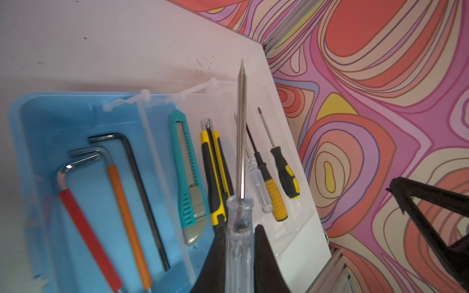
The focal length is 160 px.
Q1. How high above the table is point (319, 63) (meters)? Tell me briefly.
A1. Its height is 0.138 meters.

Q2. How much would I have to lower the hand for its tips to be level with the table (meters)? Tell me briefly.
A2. I'd estimate 0.204 meters.

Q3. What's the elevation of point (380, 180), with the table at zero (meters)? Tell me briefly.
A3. Its height is 0.169 meters.

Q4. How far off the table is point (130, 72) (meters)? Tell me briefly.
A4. It's 0.000 meters up.

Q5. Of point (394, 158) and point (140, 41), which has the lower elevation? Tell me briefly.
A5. It's point (140, 41).

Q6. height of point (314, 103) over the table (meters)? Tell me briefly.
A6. It's 0.079 meters up.

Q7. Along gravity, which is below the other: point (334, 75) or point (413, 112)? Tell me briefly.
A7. It's point (334, 75).

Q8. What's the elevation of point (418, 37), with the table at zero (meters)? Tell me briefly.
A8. Its height is 0.338 meters.

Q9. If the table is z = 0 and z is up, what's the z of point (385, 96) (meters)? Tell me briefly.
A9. It's 0.248 meters up.

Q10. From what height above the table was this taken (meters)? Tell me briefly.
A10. It's 0.290 meters up.

